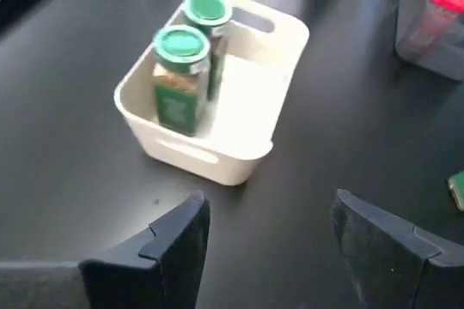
(1) From the fingertips, how would one move along the gripper's axes to arrive at the green-lidded jar located at (181, 43)? Reply in plain English.
Solution: 6.1 centimeters left, 6.6 centimeters up and 14.7 centimeters forward in the gripper frame.
